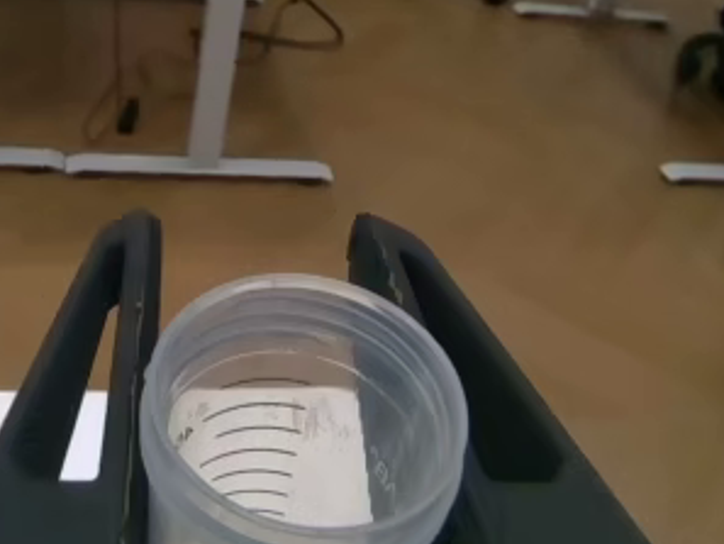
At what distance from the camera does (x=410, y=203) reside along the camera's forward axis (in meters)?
1.831

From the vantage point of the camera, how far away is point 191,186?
1.685m

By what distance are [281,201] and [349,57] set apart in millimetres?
764

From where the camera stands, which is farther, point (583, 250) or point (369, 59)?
point (369, 59)

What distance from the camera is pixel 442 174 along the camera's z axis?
6.426 feet

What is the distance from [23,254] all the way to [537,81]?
1.626 m

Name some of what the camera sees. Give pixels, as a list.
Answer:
- empty clear tube (303, 450)

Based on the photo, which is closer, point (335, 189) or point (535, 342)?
point (535, 342)

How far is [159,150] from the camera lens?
176.2 centimetres

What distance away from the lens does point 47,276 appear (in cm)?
138.0

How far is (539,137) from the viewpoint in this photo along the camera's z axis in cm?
219.9

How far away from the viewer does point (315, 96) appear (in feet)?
6.902

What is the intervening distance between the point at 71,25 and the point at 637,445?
172.9 centimetres

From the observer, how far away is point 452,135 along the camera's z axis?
2.111 metres

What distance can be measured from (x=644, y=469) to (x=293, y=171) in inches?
35.30

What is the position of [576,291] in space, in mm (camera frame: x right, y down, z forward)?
(422, 40, 1733)

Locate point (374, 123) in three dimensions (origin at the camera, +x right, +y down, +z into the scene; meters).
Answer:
(0.022, -0.379, 2.069)
